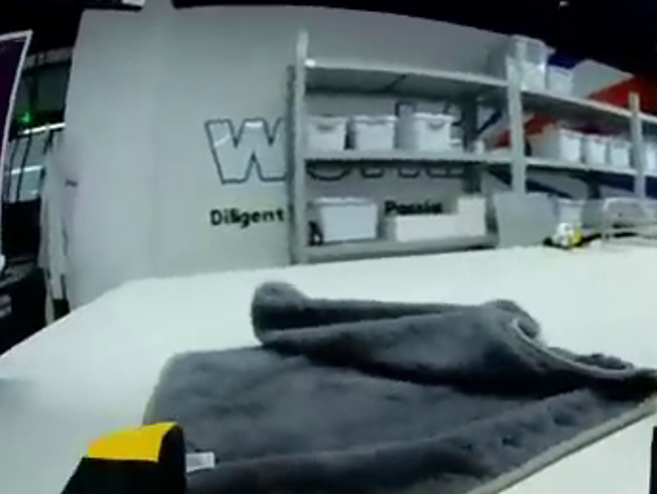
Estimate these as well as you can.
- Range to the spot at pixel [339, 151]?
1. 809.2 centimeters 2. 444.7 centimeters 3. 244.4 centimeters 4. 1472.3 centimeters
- 3
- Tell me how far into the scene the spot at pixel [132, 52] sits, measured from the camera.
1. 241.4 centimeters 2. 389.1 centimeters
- 1
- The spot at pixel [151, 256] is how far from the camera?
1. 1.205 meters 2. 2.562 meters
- 2
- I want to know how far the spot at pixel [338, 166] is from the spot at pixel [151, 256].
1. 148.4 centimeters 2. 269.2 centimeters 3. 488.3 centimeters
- 1
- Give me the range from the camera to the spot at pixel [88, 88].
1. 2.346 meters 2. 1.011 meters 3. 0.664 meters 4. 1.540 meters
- 1
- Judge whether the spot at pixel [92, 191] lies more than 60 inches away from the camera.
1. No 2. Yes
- 2
